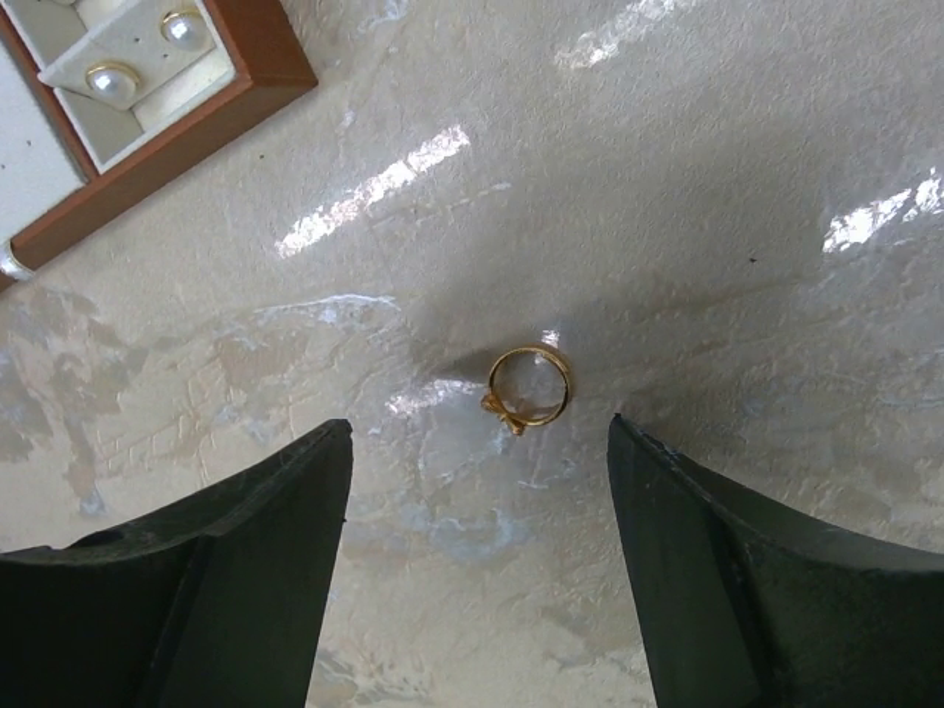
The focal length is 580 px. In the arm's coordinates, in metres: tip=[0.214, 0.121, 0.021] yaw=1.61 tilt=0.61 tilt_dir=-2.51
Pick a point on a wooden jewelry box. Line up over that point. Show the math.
Wooden jewelry box: at (123, 92)
Spot straight below the gripper: (494, 413)
Offset right in the picture ≈ -0.092 m
Offset up in the picture ≈ 0.082 m
Picture right, in the arm's axes = (cos(yaw), sin(yaw)) = (cos(1.61), sin(1.61)) = (-0.039, 0.999)
Picture up, in the arm's axes = (-sin(yaw), cos(yaw)) = (-0.999, -0.039)
Move = offset right · picture right + offset up · picture up = -0.092 · (-0.039, 0.999) + 0.082 · (-0.999, -0.039) = (-0.078, -0.095) m
New position = tip + move = (0.214, 0.121) + (-0.078, -0.095) = (0.136, 0.026) m
Length of the move = √((-0.078)² + (-0.095)²) = 0.123 m
Lined up to begin with (within 0.02 m)? 0.123 ≥ 0.02, so no
